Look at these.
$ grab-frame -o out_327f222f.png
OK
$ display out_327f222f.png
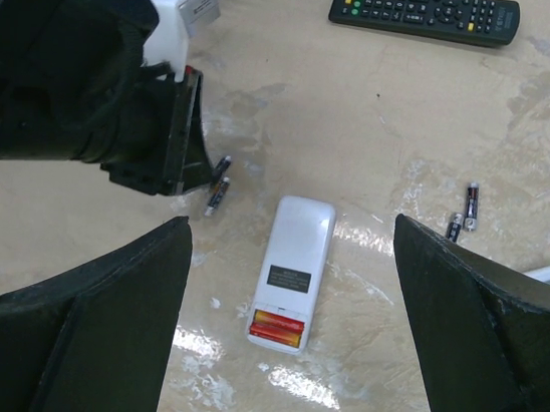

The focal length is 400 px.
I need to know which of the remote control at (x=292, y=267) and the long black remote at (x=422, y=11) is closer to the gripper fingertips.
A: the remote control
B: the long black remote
A
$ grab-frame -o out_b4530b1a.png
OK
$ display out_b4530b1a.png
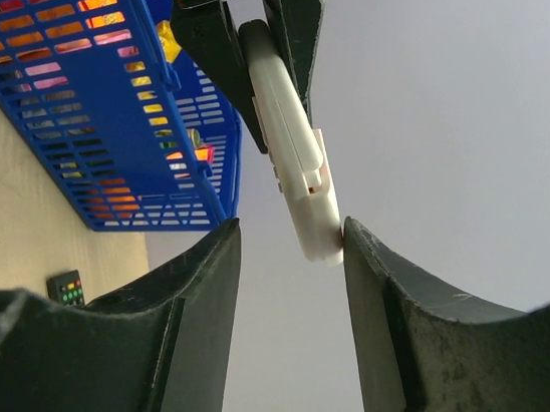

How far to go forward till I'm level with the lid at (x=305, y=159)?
0.2 inches.
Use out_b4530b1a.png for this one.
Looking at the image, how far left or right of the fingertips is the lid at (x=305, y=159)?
0.2 inches to the right.
